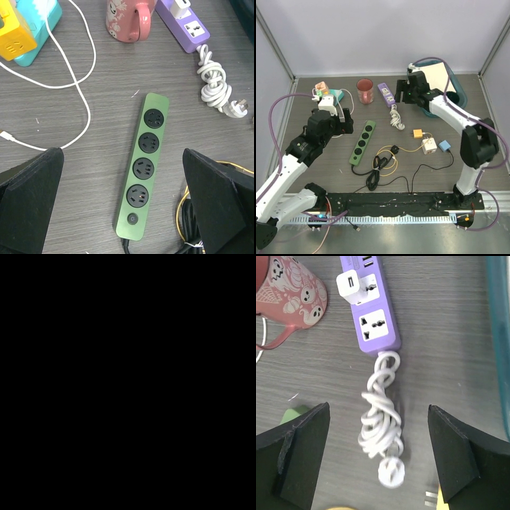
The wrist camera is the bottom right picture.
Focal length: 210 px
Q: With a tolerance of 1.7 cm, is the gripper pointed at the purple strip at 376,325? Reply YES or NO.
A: NO.
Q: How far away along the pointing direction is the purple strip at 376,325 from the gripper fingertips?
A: 5.5 in.
